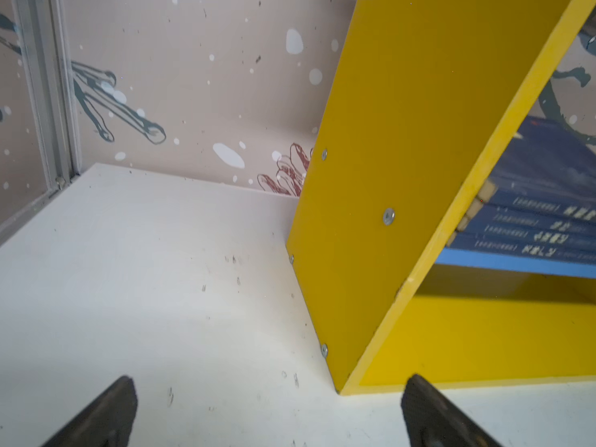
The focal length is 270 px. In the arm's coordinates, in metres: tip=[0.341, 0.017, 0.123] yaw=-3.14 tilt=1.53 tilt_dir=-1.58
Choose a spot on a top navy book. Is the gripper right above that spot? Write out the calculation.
Top navy book: at (550, 176)
Going straight down, the gripper lands: below the picture
Gap right in the picture: about 0.164 m
Gap up in the picture: about 0.103 m
Picture right, in the arm's axes = (cos(yaw), sin(yaw)) = (cos(-3.14), sin(-3.14)) = (-1.000, -0.002)
Picture up, in the arm's axes = (-sin(yaw), cos(yaw)) = (0.002, -1.000)
Move = gap right * picture right + gap up * picture up = 0.164 * (-1.000, -0.002) + 0.103 * (0.002, -1.000) = (-0.164, -0.103) m
Target = tip + move = (0.341, 0.017) + (-0.164, -0.103) = (0.177, -0.086) m
Distance to move = sqrt((-0.164)^2 + (-0.103)^2) = 0.194 m
Lined up (within 0.02 m)? 0.194 >= 0.02, so no
